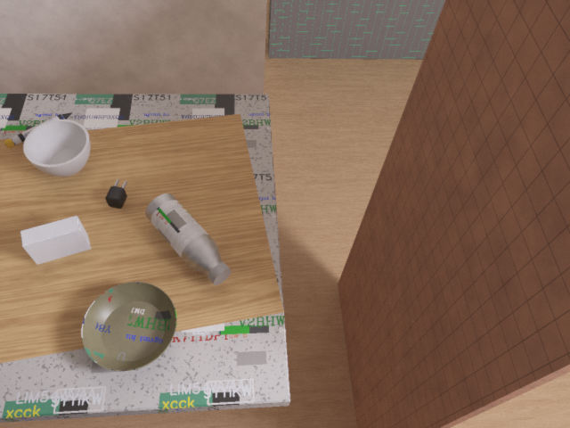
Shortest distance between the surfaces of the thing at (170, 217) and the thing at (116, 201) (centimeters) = 4.8
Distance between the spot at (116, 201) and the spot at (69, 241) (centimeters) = 9.0
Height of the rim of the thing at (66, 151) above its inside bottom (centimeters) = 4.6
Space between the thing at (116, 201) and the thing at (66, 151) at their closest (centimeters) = 5.8
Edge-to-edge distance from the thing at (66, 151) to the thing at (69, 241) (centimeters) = 9.7
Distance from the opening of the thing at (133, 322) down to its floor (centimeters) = 2.3
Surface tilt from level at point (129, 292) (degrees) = 50
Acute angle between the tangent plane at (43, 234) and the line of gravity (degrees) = 89
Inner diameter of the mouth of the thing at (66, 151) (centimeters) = 8.6
